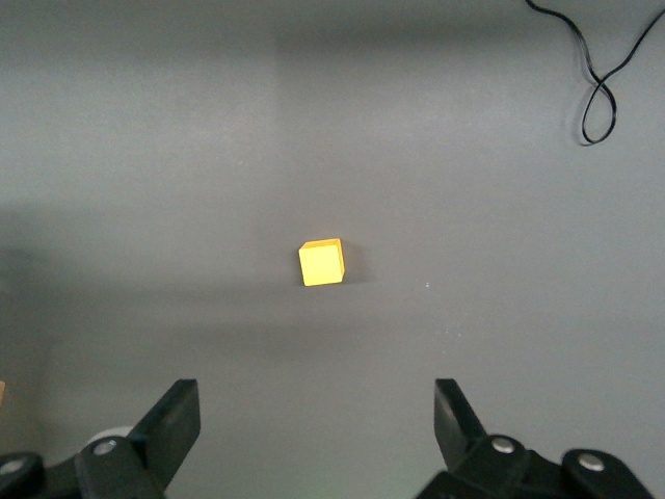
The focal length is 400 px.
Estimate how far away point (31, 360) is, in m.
0.65
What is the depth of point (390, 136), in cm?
53.0
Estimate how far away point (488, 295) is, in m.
0.56
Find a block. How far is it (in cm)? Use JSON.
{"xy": [322, 259], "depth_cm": 51.7}
